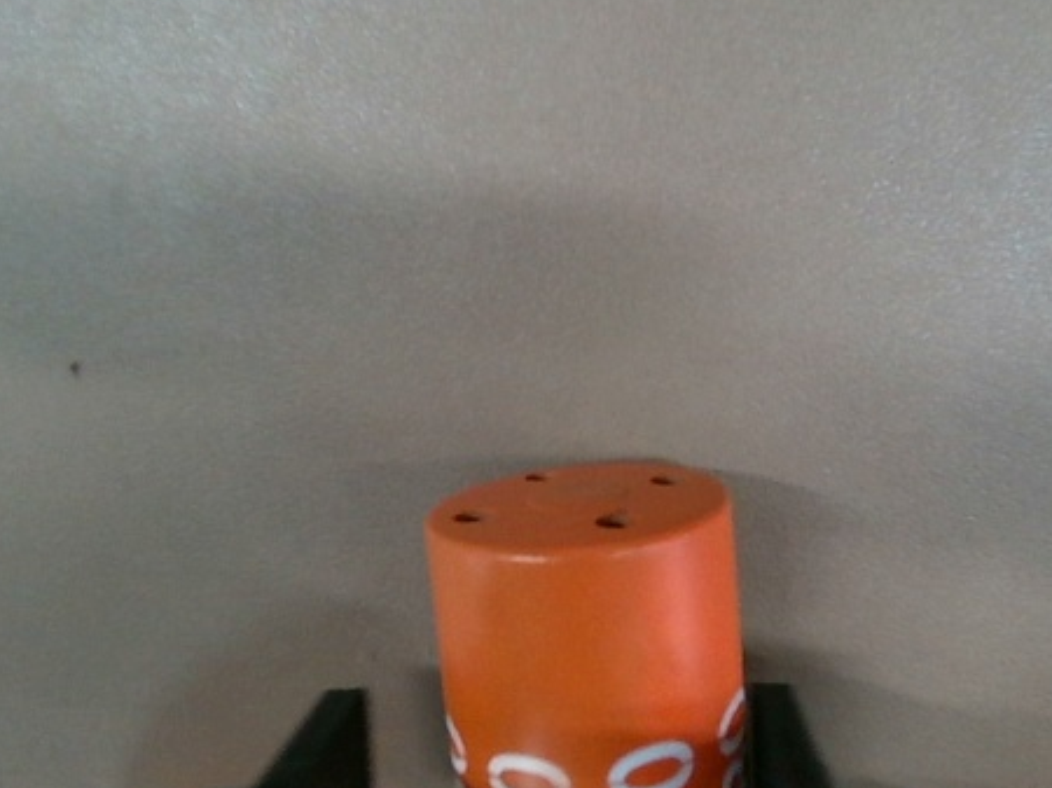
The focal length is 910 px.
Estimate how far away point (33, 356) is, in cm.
15.9
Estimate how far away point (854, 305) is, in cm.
14.7
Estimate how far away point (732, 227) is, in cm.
14.6
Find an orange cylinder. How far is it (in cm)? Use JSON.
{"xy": [587, 597], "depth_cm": 11.9}
